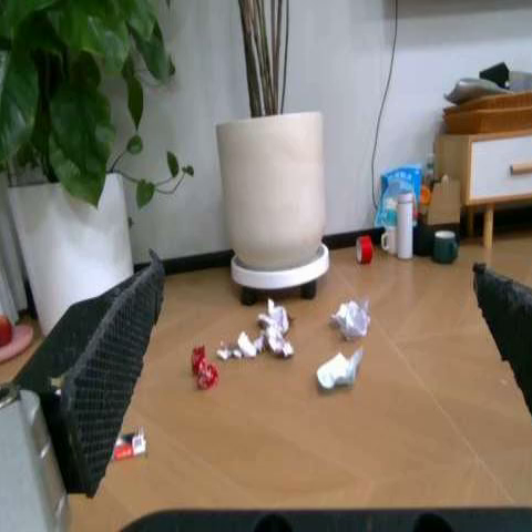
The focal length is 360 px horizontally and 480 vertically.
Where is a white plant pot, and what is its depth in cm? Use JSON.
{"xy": [273, 184], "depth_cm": 119.6}
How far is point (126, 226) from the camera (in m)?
1.356
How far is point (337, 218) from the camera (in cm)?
179.0
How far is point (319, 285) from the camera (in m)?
1.435
